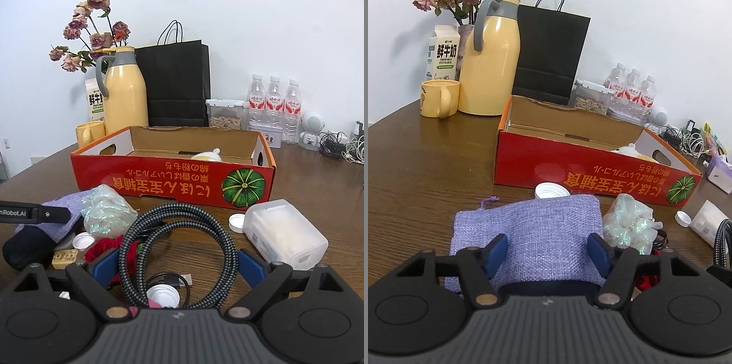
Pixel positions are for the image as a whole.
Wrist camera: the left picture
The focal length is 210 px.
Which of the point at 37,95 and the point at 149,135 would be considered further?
the point at 37,95

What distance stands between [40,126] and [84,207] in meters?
1.175

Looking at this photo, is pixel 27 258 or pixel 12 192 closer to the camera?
pixel 27 258

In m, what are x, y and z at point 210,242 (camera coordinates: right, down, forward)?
(0.033, 0.069, 0.230)

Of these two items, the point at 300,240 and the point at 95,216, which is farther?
the point at 95,216

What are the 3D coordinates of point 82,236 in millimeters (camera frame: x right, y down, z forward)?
(-120, 64, 225)

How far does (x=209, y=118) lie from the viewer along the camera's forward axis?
0.625 metres

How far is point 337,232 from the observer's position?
23.1cm

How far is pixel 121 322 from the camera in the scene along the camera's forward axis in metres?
0.048

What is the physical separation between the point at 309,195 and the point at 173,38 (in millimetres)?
693

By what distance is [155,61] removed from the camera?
2.015 feet

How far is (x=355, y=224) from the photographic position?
242 mm

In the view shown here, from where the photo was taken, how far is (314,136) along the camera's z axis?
1.951 ft

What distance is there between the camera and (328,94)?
54.9 centimetres

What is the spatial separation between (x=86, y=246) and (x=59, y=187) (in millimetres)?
225

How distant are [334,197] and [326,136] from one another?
0.379 m

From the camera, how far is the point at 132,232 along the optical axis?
5.26 inches

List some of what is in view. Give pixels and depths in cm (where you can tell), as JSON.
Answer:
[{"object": "red box", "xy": [173, 179], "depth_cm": 29.1}, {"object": "braided cable", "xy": [179, 249]}]
